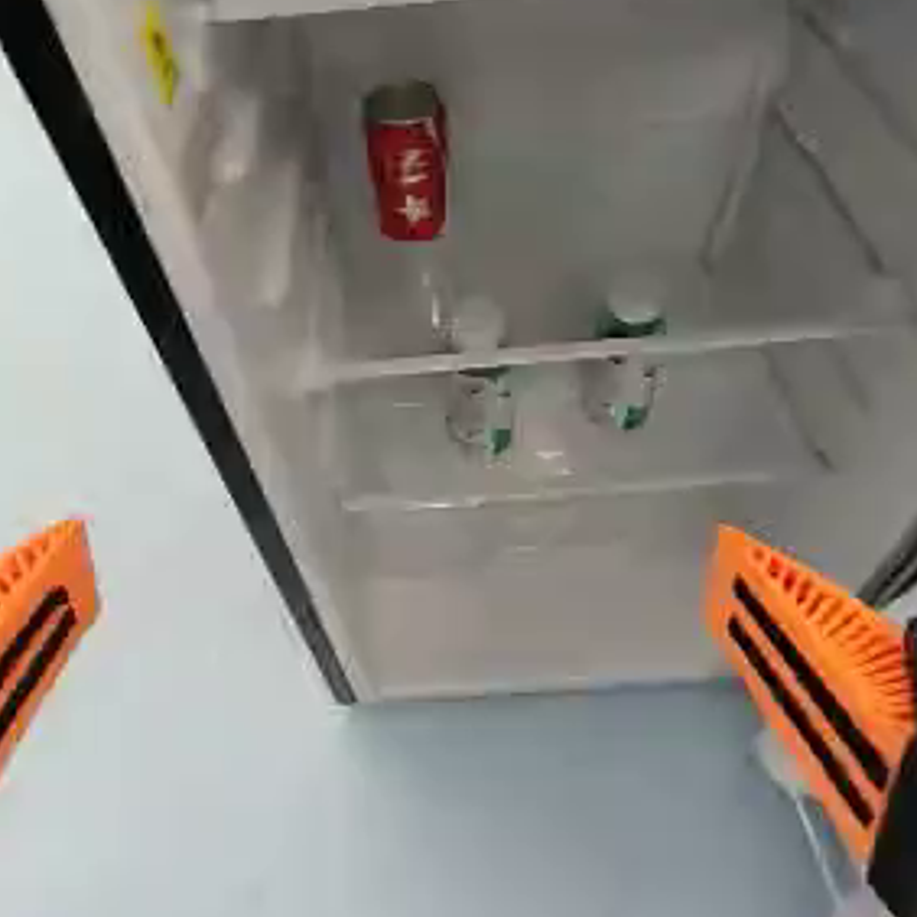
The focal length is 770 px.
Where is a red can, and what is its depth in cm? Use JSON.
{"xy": [411, 164], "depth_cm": 53.0}
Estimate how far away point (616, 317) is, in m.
0.573
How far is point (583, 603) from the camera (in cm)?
77.5
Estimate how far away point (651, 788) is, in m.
0.679
